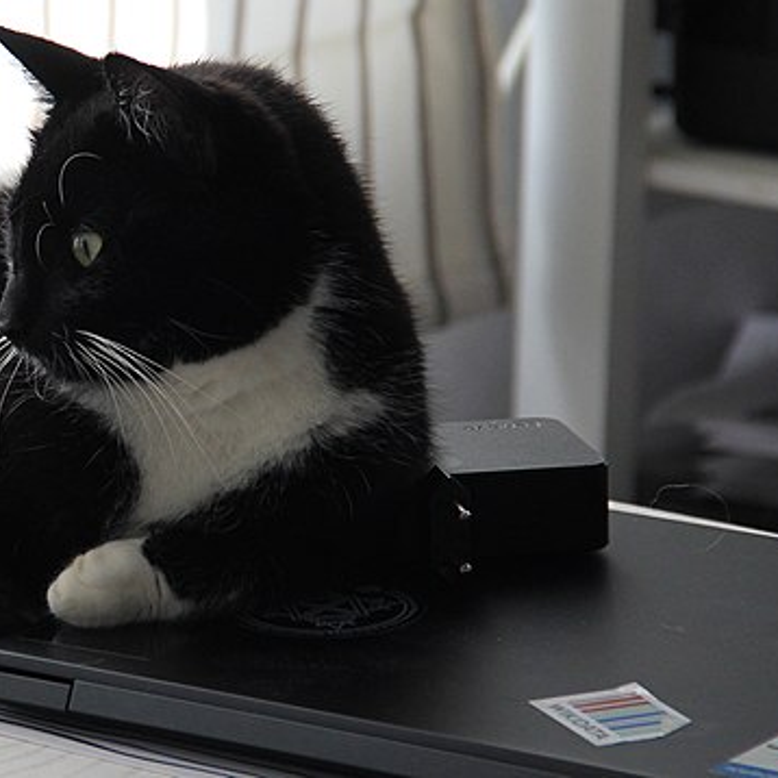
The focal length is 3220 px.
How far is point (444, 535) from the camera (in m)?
1.141
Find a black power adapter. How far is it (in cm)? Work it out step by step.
Pixel: (511, 494)
Edge pixels: (424, 505), (605, 481)
Size in pixels = √((605 - 424)² + (505 - 481)²) = 183 px
Actual size ≈ 6.6 cm
Depth = focal length · actual size / size in pixels = 3220 · 6.6 / 183 = 116.1 cm
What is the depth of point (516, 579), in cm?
115.1
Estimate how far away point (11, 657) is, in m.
1.085
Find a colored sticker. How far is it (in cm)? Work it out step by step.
Pixel: (613, 716)
Edge pixels: (533, 705), (687, 720)
Size in pixels = √((687 - 533)² + (720 - 705)²) = 155 px
Actual size ≈ 4.9 cm
Depth = focal length · actual size / size in pixels = 3220 · 4.9 / 155 = 101.8 cm
